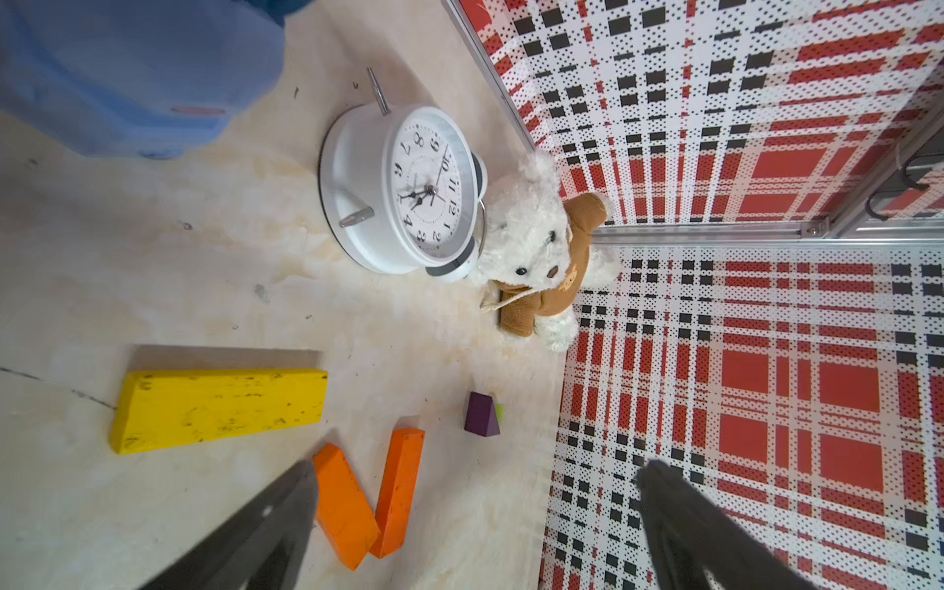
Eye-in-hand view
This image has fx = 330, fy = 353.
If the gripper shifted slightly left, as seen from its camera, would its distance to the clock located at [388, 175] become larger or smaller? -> Smaller
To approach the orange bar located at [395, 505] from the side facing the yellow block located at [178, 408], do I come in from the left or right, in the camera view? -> Left
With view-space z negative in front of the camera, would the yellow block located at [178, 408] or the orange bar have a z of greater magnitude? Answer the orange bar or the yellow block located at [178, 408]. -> The orange bar
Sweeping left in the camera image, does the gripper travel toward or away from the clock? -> Toward
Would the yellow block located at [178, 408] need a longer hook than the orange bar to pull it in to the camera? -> No
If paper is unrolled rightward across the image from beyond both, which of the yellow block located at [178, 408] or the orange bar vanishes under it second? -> The orange bar
